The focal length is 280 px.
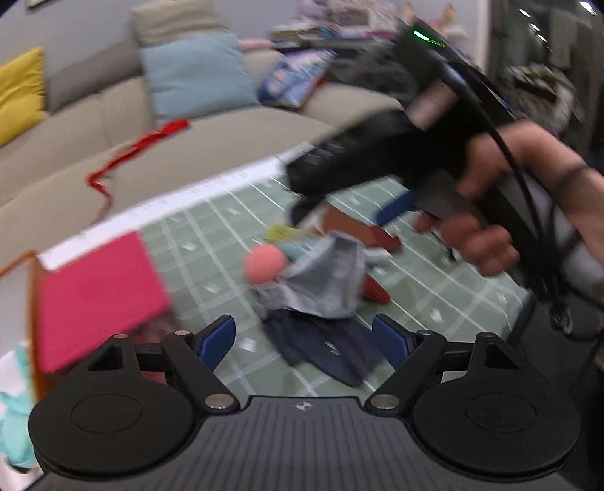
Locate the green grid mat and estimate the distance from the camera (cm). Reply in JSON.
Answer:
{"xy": [212, 264], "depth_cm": 36.3}

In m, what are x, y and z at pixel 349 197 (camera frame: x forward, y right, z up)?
(0.485, 0.082, 0.095)

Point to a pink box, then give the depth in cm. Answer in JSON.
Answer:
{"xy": [93, 294], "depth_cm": 16.9}

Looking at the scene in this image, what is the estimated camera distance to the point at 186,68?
867mm

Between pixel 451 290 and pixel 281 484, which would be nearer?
pixel 281 484

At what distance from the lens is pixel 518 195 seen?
0.119 m

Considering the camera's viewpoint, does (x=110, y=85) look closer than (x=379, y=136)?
No

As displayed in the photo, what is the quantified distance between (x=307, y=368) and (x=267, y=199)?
0.314m

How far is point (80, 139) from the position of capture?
801mm

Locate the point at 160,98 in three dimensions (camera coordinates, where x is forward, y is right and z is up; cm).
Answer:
(85.6, -53.8, 58.3)

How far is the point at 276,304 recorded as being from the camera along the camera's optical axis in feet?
0.913

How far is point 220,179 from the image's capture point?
55.9cm

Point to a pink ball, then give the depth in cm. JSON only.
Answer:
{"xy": [262, 264], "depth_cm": 30.6}

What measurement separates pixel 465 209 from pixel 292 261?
0.210 m

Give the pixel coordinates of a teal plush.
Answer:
(11, 427)

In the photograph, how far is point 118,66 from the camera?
0.797 m

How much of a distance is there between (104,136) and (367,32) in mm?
1151

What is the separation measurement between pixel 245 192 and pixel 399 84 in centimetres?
174.1

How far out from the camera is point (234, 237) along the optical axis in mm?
405

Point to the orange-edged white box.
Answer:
[23, 340]

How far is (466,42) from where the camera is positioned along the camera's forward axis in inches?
50.46

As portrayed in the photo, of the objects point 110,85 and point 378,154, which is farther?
point 110,85

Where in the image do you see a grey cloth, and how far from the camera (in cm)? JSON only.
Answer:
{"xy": [321, 280], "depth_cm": 29.1}
